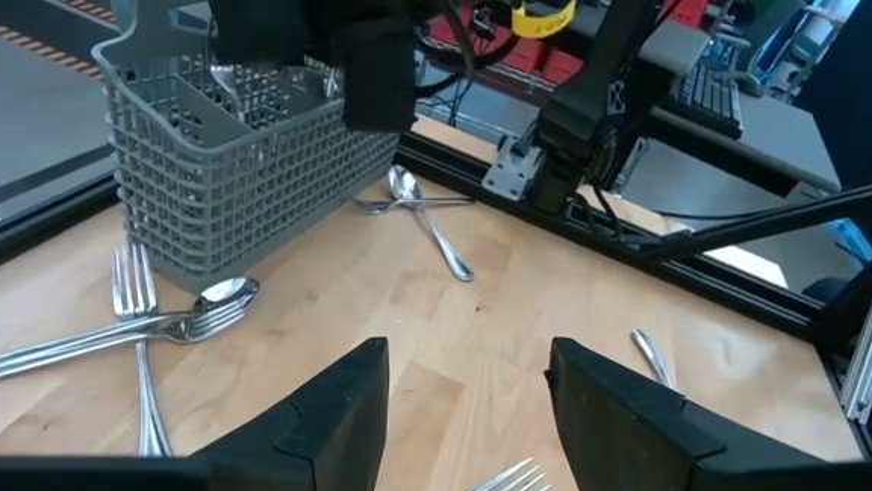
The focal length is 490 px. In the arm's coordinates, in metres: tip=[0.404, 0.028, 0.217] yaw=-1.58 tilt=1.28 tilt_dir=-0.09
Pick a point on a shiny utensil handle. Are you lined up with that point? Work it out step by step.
Shiny utensil handle: pixel (460, 270)
Going straight down, the gripper lands: below the image
Error right in the image ≈ 0.079 m
Error up in the image ≈ 0.332 m
Image right, in the arm's axes = (cos(yaw), sin(yaw)) = (cos(-1.58), sin(-1.58)) = (-0.009, -1.000)
Image up, in the arm's axes = (-sin(yaw), cos(yaw)) = (1.000, -0.009)
Move = error right × image right + error up × image up = 0.079 × (-0.009, -1.000) + 0.332 × (1.000, -0.009) = (0.331, -0.082) m
Goal = tip + move = (0.404, 0.028) + (0.331, -0.082) = (0.735, -0.054) m
Distance to move = √(0.331² + (-0.082)²) = 0.341 m
Lined up (within 0.02 m)? 0.341 ≥ 0.02, so no
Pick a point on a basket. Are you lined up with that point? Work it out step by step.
Basket: pixel (232, 179)
Going straight down, the gripper lands: below the image
Error right in the image ≈ -0.124 m
Error up in the image ≈ 0.240 m
Image right, in the arm's axes = (cos(yaw), sin(yaw)) = (cos(-1.58), sin(-1.58)) = (-0.009, -1.000)
Image up, in the arm's axes = (-sin(yaw), cos(yaw)) = (1.000, -0.009)
Move = error right × image right + error up × image up = -0.124 × (-0.009, -1.000) + 0.240 × (1.000, -0.009) = (0.241, 0.122) m
Goal = tip + move = (0.404, 0.028) + (0.241, 0.122) = (0.645, 0.150) m
Distance to move = √(0.241² + 0.122²) = 0.270 m
Lined up (within 0.02 m)? 0.270 ≥ 0.02, so no
